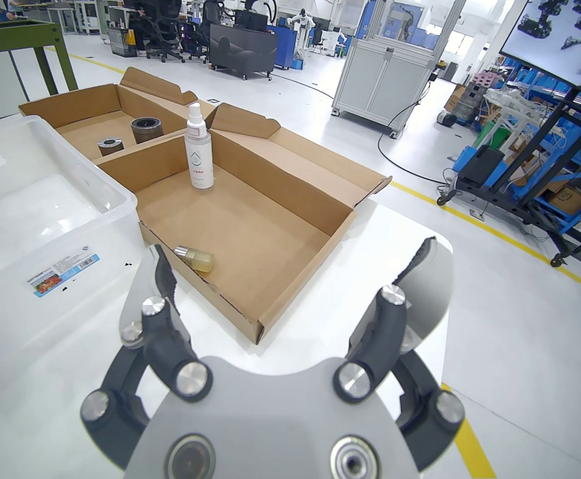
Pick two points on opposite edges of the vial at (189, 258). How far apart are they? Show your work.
True size: about 4.8 cm
Edges: (176, 254), (212, 265)
Size in pixels = sqrt((212 - 176)^2 + (265 - 254)^2) = 38 px
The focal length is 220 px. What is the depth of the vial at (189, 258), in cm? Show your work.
Distance from the camera = focal length * true size / size in pixels = 220 * 4.8 / 38 = 27.8 cm
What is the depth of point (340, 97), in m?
2.768
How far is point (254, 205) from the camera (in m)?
0.397
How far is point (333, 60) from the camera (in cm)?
618.3
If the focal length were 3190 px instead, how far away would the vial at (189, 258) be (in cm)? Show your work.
Distance from the camera = focal length * true size / size in pixels = 3190 * 4.8 / 38 = 402.9 cm
